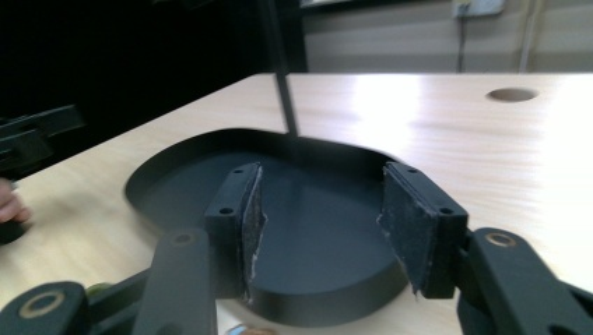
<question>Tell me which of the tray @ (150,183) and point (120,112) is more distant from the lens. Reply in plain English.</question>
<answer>Comparing the tray @ (150,183) with point (120,112), the object at greater depth is point (120,112).</answer>
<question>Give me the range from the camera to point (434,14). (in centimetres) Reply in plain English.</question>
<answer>Along the camera's viewing axis, point (434,14) is 130.1 centimetres out.</answer>
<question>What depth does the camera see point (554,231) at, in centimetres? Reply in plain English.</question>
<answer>Point (554,231) sits 19.1 centimetres from the camera.</answer>
